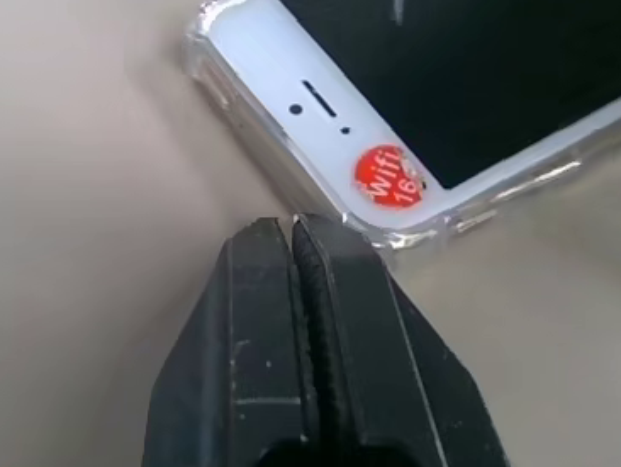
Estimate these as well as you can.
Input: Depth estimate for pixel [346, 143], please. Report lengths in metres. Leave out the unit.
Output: 0.108
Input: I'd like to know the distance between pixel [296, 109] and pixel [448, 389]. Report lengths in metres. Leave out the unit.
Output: 0.060
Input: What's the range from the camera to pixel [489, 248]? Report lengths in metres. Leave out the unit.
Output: 0.110
